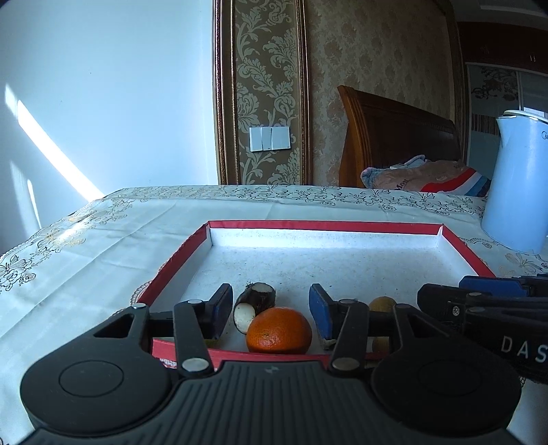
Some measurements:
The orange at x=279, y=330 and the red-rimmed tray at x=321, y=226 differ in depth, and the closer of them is the orange.
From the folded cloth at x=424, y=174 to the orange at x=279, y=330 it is 127.6 cm.
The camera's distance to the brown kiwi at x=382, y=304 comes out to 18.0 cm.
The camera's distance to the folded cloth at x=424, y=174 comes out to 111.0 cm.
